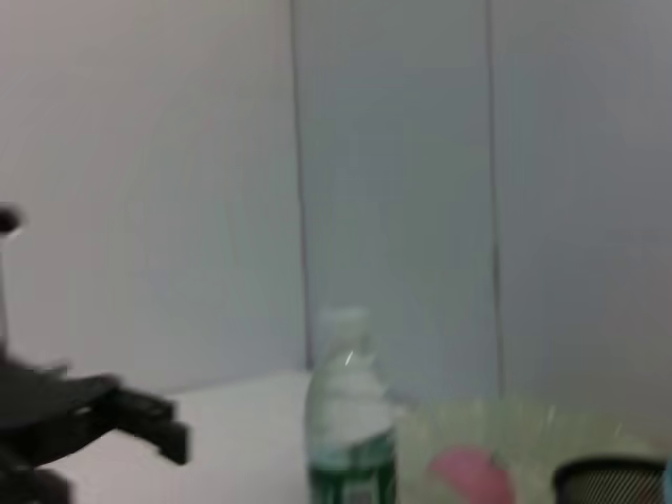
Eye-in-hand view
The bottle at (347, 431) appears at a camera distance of 15.5 inches.
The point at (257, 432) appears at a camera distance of 28.1 inches.
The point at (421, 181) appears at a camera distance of 28.5 inches.
